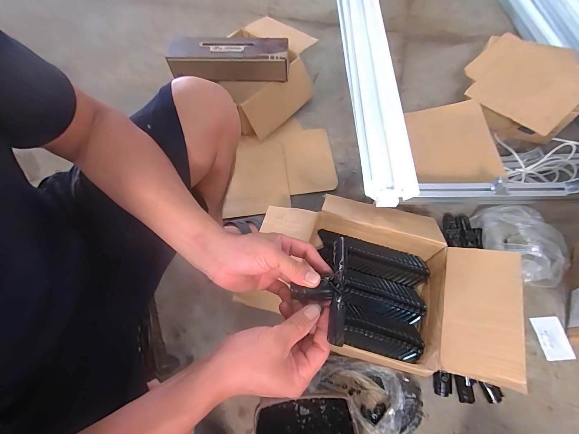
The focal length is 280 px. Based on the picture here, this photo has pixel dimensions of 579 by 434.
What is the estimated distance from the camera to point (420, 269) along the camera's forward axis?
0.728 m

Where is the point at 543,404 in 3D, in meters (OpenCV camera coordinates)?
(0.579, 0.427, 0.636)

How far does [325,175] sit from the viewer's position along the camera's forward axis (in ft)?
2.945

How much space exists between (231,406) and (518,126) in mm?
1183

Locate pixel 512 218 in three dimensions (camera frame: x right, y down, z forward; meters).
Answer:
(0.621, 0.005, 0.777)

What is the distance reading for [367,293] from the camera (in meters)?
0.709

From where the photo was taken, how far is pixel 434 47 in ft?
3.886

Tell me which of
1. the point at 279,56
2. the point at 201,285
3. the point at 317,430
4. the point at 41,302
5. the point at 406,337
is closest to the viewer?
the point at 41,302

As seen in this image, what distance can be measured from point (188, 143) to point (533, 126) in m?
1.024

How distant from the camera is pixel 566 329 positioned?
27.61 inches

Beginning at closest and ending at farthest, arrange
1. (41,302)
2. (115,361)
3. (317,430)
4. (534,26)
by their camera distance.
1. (41,302)
2. (115,361)
3. (317,430)
4. (534,26)

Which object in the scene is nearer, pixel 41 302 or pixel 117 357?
pixel 41 302

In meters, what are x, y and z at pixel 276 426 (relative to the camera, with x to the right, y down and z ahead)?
(-0.028, 0.456, 0.607)

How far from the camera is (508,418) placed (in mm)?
621

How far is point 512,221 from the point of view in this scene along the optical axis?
0.772 m

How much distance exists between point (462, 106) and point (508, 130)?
0.633 ft

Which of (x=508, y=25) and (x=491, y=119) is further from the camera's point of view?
(x=508, y=25)

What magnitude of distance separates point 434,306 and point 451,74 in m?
0.920

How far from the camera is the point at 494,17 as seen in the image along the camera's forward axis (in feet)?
4.216

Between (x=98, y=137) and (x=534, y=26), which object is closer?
(x=98, y=137)

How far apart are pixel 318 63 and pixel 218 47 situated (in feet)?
1.430

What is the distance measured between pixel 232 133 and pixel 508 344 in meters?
0.644

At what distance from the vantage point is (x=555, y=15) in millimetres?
1139
